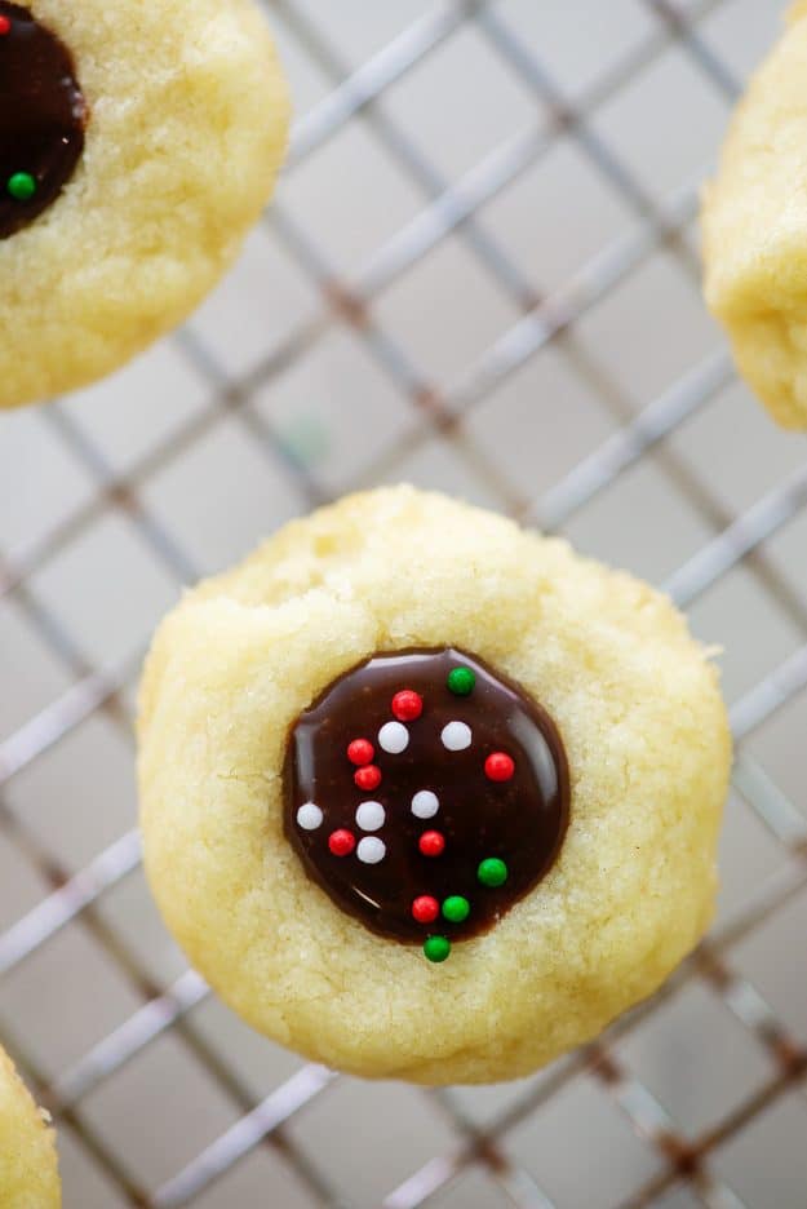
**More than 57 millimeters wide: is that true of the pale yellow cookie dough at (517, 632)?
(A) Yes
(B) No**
B

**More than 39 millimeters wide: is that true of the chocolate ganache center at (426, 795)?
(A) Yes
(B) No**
B

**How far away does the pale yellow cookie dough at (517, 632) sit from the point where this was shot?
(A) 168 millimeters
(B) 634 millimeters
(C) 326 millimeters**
A

